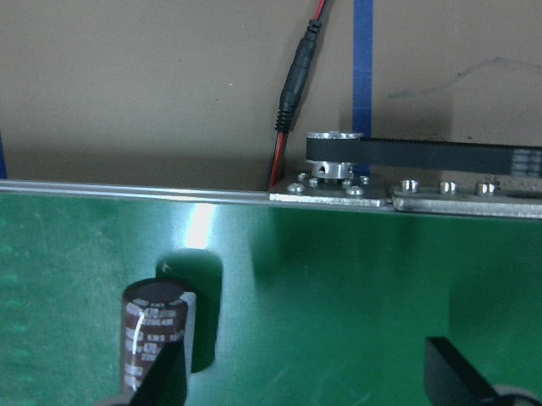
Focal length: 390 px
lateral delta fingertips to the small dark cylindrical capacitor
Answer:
59 mm to the left
